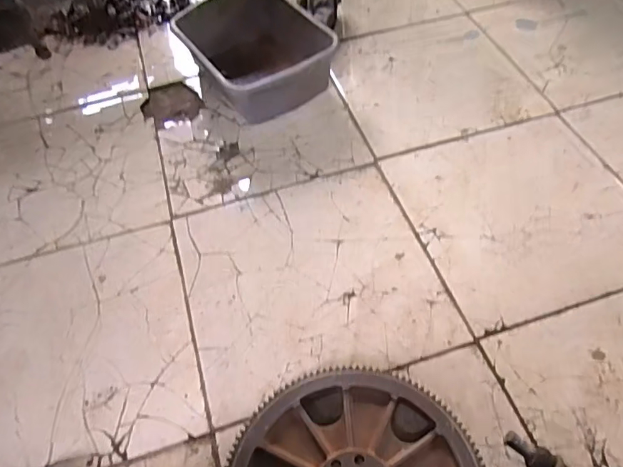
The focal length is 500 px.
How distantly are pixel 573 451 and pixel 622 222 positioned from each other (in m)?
0.422

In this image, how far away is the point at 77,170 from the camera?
1.023 metres

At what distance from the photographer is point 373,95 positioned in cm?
108.2

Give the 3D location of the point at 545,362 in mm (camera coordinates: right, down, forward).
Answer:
(339, 188, 713)

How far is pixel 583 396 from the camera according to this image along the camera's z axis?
2.230ft

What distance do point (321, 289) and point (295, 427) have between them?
0.240 m

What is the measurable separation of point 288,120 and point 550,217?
543 millimetres

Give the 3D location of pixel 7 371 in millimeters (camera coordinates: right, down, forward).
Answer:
(-463, 210, 764)

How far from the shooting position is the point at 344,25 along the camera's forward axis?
1238mm

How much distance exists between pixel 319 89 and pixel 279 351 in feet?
1.883

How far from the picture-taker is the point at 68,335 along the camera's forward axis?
0.792 meters

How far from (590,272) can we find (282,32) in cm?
85.4

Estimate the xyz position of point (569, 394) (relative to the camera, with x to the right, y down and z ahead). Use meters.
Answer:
(0.359, 0.225, 0.682)

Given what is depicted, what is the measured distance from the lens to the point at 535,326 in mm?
748

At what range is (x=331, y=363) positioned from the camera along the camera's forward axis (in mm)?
733

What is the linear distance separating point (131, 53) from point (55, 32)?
23.5 cm

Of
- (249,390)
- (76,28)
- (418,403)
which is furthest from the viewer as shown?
(76,28)

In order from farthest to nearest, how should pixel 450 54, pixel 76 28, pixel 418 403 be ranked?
pixel 76 28 > pixel 450 54 > pixel 418 403

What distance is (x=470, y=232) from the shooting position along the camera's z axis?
858 millimetres

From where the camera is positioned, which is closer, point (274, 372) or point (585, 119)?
point (274, 372)

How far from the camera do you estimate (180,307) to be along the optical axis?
2.675 ft

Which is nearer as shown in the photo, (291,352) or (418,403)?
(418,403)

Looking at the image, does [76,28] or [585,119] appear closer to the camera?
[585,119]
